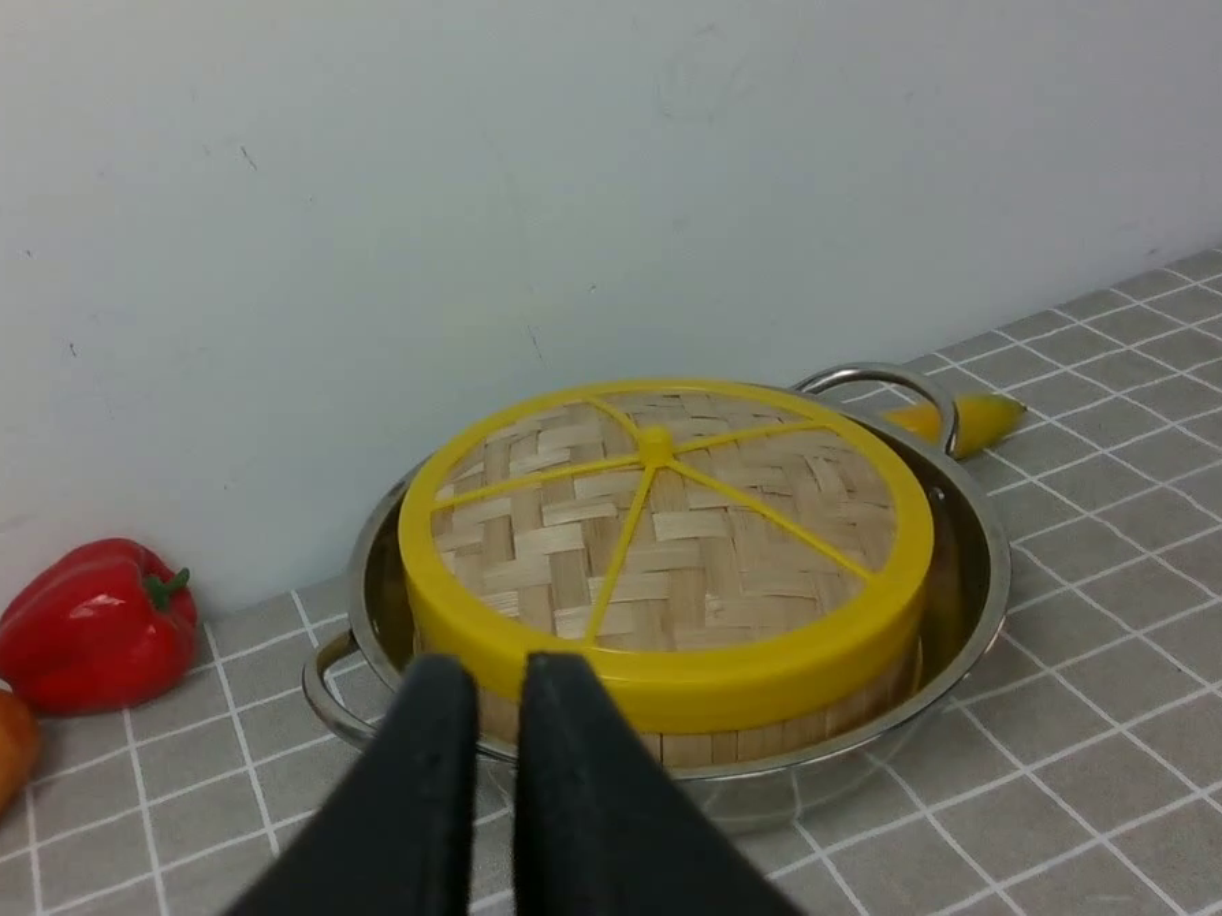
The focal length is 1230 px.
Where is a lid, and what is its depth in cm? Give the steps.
Location: (667, 528)
Edge pixels: (402, 556), (930, 556)
Span in the image = 930 - 402 = 528 px
Physical span ≈ 20.7 cm
Depth = focal length × physical span / span in the image = 1230 × 20.7 / 528 = 48.2 cm
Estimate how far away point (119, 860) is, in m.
0.514
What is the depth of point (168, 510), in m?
0.622
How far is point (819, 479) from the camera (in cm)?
51.4
